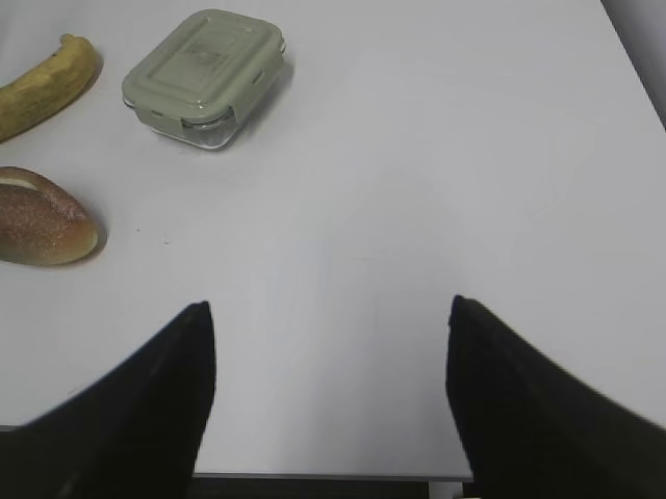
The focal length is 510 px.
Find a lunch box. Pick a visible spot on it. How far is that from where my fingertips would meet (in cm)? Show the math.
Where the fingertips would meet: at (330, 337), depth ~ 12.1 cm
Lunch box: at (203, 76), depth ~ 43.4 cm
Ahead = object depth - fingertip depth = 43.4 - 12.1 = 31.3 cm
Right of the fingertips ~ -11.0 cm
Down from the fingertips ~ -15.6 cm
Straight-line distance = sqrt(ahead**2 + right**2 + down**2) = sqrt(31.3**2 + (-11.0)**2 + (-15.6)**2) = 36.7 cm
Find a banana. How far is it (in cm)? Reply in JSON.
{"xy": [47, 84], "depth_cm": 47.5}
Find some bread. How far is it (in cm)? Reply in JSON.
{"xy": [42, 218], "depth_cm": 36.0}
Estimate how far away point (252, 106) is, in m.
0.45
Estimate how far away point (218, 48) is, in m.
0.46
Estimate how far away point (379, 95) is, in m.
0.50
